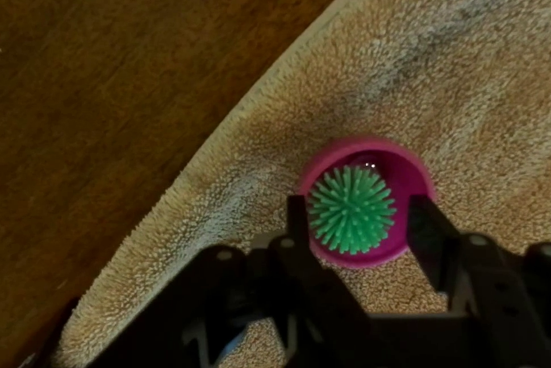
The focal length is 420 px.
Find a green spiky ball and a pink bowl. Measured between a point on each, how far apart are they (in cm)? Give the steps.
Green spiky ball: at (351, 210), depth ≈ 17.4 cm
Pink bowl: at (371, 151), depth ≈ 17.5 cm
Difference across the image ≈ 2.6 cm
Depth difference = 17.5 − 17.4 = 0.1 cm
Total distance = √(difference across the image² + depth difference²) = √(2.6² + 0.1²) = 2.6 cm
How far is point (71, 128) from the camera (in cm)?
19.0
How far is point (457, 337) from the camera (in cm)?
8.9
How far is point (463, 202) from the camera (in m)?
0.215
